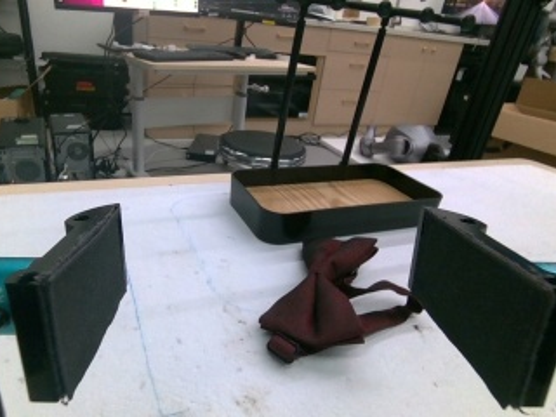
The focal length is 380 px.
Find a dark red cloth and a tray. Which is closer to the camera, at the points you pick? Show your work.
Dark red cloth: at (311, 320), depth: about 22.1 cm
Tray: at (337, 211), depth: about 32.3 cm
Depths: 22.1 < 32.3
Closer to the camera: dark red cloth
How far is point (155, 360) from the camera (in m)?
0.203
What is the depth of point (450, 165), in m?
0.565
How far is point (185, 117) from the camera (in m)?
1.956
